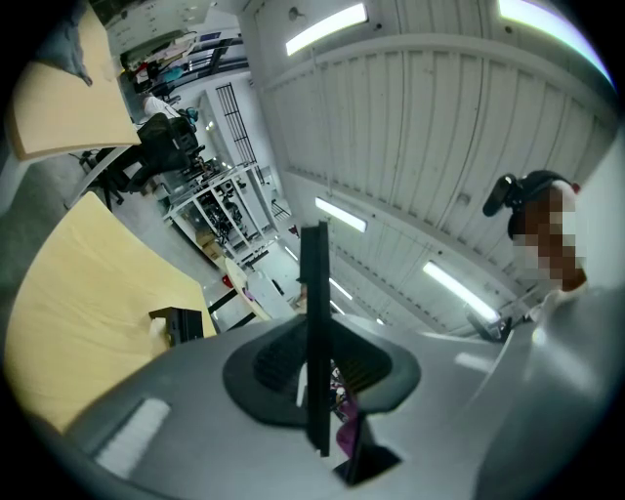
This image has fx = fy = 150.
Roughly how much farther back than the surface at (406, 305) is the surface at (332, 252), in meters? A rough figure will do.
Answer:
1.4 m
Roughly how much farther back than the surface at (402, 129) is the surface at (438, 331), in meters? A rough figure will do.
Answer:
1.0 m
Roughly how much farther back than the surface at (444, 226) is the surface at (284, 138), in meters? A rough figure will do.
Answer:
1.4 m
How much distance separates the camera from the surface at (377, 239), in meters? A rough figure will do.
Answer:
2.6 m
